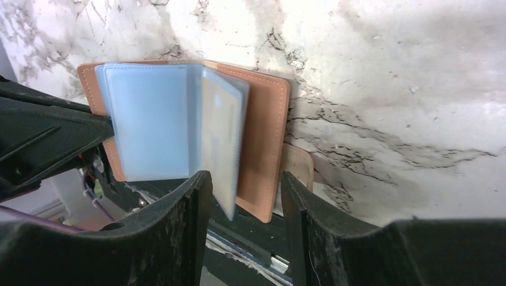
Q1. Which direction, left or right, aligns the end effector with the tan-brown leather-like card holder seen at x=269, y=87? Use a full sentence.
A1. Relative to the end effector, the tan-brown leather-like card holder seen at x=269, y=87 falls on the right.

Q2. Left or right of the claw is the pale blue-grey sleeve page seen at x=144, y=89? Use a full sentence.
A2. Relative to the end effector, the pale blue-grey sleeve page seen at x=144, y=89 falls on the left.

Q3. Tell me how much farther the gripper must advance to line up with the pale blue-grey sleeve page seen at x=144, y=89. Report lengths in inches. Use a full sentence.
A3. The gripper's remaining advance to be level with the pale blue-grey sleeve page seen at x=144, y=89 is 2.5 inches.

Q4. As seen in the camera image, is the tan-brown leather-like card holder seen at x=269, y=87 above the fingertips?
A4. Yes.

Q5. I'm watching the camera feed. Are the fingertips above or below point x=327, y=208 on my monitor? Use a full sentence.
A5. The fingertips appear above point x=327, y=208 in the frame.

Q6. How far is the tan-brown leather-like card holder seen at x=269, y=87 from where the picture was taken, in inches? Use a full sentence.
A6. In camera coordinates, the tan-brown leather-like card holder seen at x=269, y=87 has a depth of 5.9 inches.

